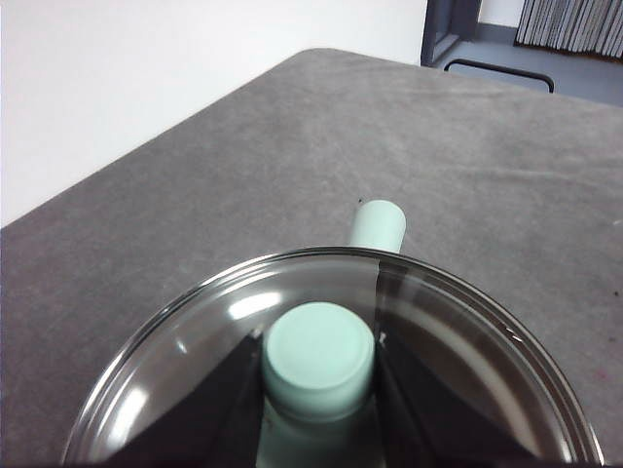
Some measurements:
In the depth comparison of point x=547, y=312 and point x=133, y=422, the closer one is point x=133, y=422.
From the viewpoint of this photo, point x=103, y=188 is 19.3 inches away.
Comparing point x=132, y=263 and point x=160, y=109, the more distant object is point x=160, y=109.
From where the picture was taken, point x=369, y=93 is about 26.4 inches away.
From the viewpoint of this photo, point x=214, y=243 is 16.7 inches away.
